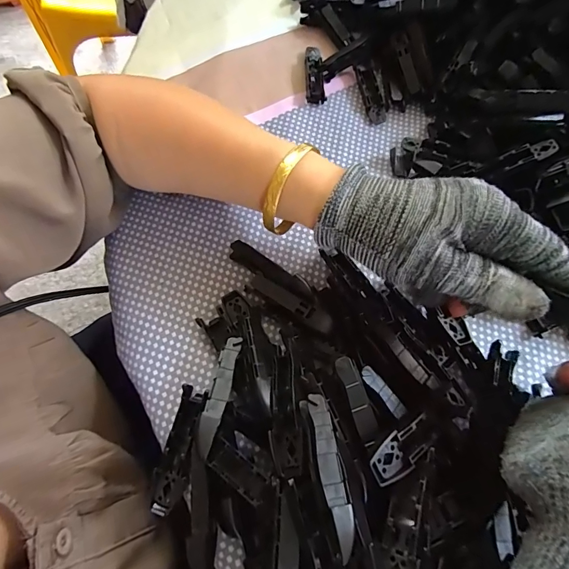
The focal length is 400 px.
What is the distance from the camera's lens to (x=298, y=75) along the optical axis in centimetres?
35.1

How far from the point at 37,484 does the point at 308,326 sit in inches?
6.85

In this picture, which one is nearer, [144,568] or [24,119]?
[24,119]

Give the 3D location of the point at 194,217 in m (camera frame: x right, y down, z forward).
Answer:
(-0.068, -0.052, 0.300)

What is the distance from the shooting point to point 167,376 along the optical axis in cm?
26.7

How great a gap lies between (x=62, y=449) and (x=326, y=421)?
0.159 metres

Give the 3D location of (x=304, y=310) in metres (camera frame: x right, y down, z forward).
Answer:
(0.013, 0.016, 0.264)

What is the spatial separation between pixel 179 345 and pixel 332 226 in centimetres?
13.8

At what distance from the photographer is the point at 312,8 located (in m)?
0.369

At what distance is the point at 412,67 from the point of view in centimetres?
34.0

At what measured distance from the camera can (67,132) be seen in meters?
0.229

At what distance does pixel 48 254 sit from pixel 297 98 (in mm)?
236

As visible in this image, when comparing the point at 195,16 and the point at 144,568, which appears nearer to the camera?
the point at 144,568

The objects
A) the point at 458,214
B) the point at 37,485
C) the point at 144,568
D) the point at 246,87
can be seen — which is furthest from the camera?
the point at 246,87

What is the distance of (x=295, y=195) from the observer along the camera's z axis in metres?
0.219

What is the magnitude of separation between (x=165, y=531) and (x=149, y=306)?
0.519 feet

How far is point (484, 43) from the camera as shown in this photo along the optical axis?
32.9 centimetres

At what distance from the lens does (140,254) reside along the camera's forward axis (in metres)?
0.293

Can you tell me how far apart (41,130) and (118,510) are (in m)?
0.245

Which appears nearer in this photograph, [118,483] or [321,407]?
[321,407]

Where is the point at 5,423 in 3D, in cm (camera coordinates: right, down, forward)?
(-14.9, 7.3, 22.1)

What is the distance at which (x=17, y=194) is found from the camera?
8.22 inches

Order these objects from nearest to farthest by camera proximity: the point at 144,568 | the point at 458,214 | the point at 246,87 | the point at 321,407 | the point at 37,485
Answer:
1. the point at 458,214
2. the point at 321,407
3. the point at 37,485
4. the point at 144,568
5. the point at 246,87
